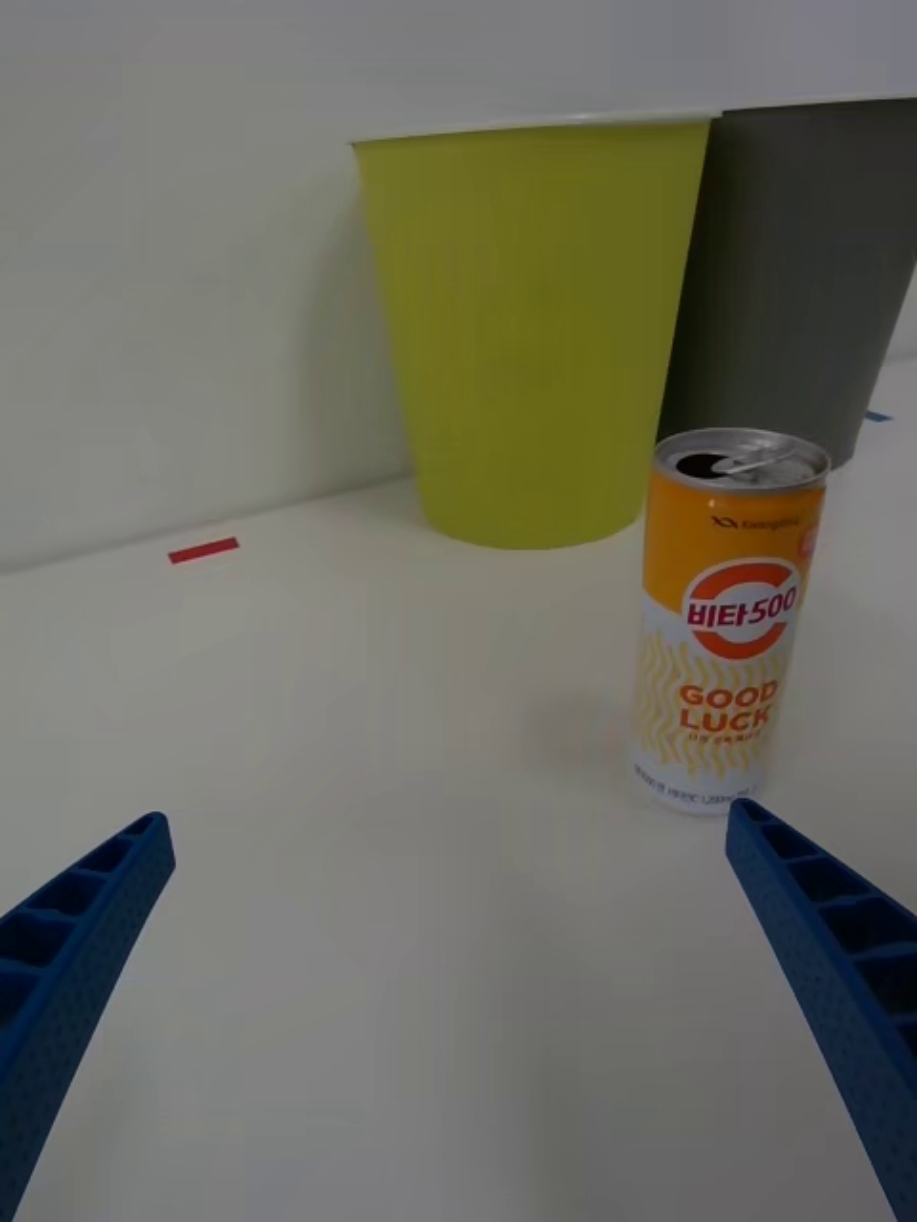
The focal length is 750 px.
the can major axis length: 137 mm.
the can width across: 48 mm.
